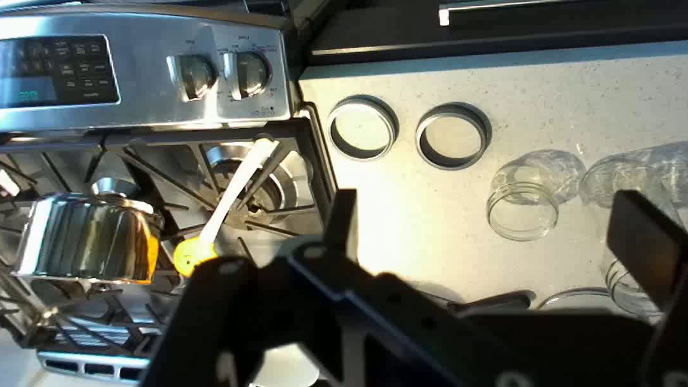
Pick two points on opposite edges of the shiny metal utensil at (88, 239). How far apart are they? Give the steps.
Real size ≈ 10.9 cm
Edges: (86, 278), (92, 195)
Size in the image = √((92 - 86)² + (278 - 195)²) = 83 px
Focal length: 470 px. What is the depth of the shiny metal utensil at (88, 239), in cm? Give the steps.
Depth = focal length × real size / size in the image = 470 × 10.9 / 83 = 61.7 cm
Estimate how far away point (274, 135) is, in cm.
56.6
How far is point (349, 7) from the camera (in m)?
0.82
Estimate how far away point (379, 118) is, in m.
0.57
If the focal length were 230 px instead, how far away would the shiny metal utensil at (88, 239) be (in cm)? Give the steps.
Depth = focal length × real size / size in the image = 230 × 10.9 / 83 = 30.2 cm
